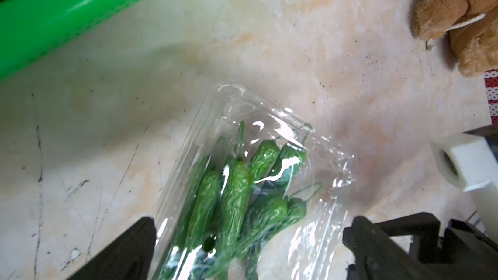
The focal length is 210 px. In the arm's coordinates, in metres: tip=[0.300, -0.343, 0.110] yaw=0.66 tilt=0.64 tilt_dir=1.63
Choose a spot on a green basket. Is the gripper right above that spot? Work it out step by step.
Green basket: at (12, 33)
Spot straight below the gripper: (227, 198)
Offset right in the picture ≈ -0.083 m
Offset up in the picture ≈ 0.074 m
Picture right, in the arm's axes = (cos(yaw), sin(yaw)) = (cos(0.66), sin(0.66)) = (0.790, 0.613)
Picture up, in the arm's axes = (-sin(yaw), cos(yaw)) = (-0.613, 0.790)
Move = offset right * picture right + offset up * picture up = -0.083 * (0.790, 0.613) + 0.074 * (-0.613, 0.790) = (-0.111, 0.008) m
Goal = tip + move = (0.300, -0.343) + (-0.111, 0.008) = (0.189, -0.335) m
Length of the move = sqrt((-0.111)^2 + 0.008^2) = 0.111 m
Lined up (within 0.02 m)? 0.111 >= 0.02, so no
